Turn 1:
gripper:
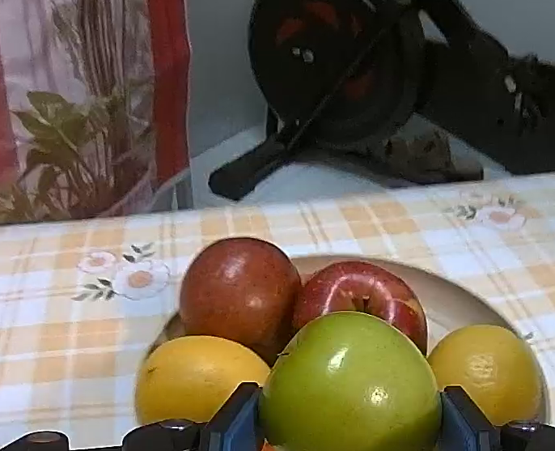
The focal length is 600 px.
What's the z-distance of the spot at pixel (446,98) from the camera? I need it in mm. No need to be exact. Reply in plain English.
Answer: About 1256 mm.
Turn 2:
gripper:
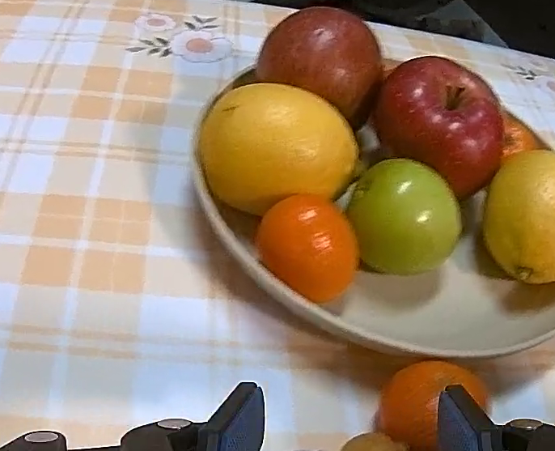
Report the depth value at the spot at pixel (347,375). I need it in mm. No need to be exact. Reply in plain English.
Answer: The depth is 220 mm.
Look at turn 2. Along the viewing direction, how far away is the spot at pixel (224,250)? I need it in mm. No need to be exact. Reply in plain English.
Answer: Its depth is about 250 mm.
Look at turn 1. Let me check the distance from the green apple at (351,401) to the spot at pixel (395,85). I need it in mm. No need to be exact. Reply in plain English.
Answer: Estimated: 1236 mm.
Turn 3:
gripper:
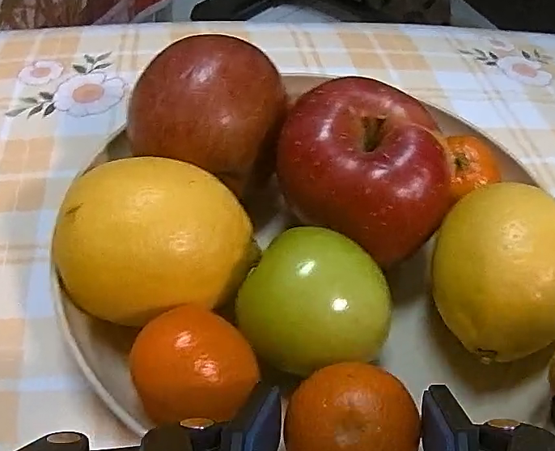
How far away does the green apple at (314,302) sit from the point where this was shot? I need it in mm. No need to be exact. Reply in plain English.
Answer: I'd say 172 mm.
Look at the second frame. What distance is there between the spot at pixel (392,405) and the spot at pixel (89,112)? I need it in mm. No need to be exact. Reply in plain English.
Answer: Around 206 mm.
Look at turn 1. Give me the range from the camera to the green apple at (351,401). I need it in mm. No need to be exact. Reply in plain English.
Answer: Around 123 mm.
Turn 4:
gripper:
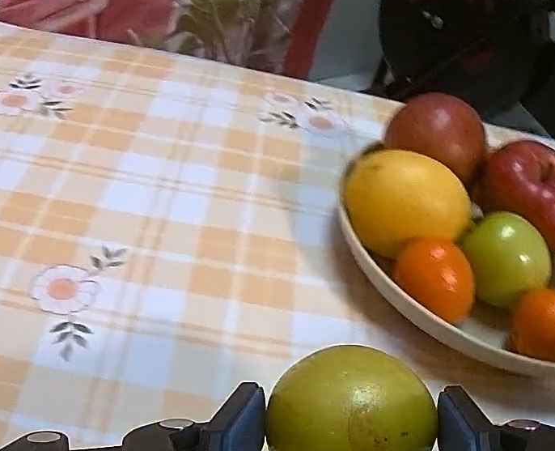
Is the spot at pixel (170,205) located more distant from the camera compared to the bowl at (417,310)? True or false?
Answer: True
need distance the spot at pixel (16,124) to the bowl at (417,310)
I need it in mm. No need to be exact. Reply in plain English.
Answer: Roughly 263 mm.
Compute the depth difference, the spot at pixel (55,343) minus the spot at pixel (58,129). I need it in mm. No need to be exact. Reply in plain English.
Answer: Depth difference is -123 mm.
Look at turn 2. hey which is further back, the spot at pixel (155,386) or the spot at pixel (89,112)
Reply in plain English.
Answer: The spot at pixel (89,112).
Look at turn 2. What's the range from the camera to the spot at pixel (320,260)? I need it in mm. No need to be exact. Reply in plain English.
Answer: Estimated at 213 mm.
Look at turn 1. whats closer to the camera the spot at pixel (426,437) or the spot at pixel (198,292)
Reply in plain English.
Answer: The spot at pixel (426,437), it seems.
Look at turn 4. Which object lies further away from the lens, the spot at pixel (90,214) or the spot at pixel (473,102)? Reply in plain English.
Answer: the spot at pixel (473,102)
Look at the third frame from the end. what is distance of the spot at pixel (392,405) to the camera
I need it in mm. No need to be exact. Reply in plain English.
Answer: About 191 mm.
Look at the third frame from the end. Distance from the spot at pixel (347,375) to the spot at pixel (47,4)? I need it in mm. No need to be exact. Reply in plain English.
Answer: Straight line: 310 mm.
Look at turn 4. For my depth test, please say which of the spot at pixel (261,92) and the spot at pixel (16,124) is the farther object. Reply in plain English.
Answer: It would be the spot at pixel (261,92).
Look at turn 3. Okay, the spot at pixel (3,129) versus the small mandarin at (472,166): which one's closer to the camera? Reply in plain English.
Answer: The nearer one is the small mandarin at (472,166).
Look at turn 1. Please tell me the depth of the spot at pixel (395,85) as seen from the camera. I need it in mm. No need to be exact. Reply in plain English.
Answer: I'd estimate 1286 mm.
